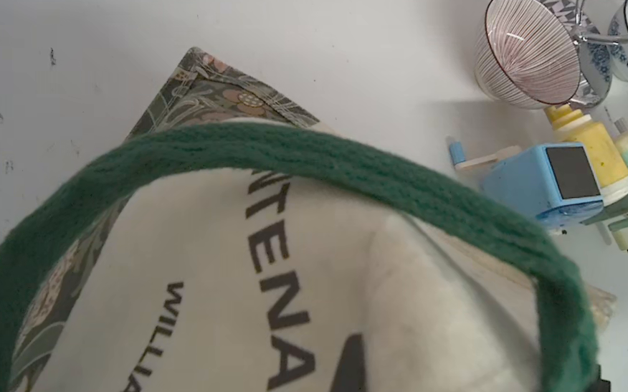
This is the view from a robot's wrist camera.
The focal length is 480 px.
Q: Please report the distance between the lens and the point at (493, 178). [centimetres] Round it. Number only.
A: 42
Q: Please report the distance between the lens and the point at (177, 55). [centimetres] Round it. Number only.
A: 39
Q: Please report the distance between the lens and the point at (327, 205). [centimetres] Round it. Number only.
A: 11
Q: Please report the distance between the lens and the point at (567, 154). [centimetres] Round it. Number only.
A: 40
